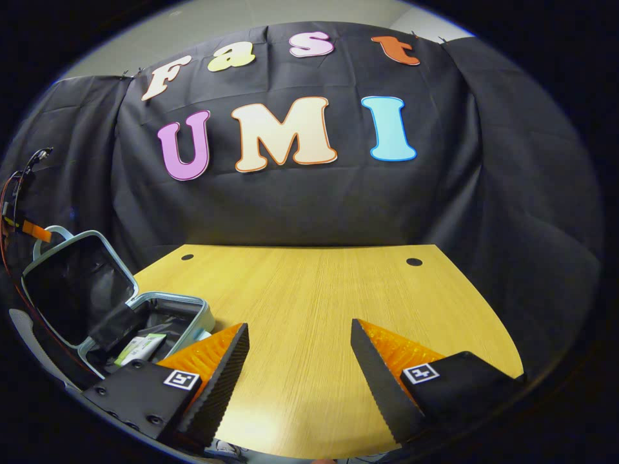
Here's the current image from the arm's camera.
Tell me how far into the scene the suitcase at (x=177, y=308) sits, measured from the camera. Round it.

Approximately 38 cm

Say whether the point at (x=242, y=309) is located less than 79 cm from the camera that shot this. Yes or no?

Yes

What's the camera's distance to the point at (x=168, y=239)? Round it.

Approximately 82 cm

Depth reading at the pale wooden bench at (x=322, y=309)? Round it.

Approximately 45 cm

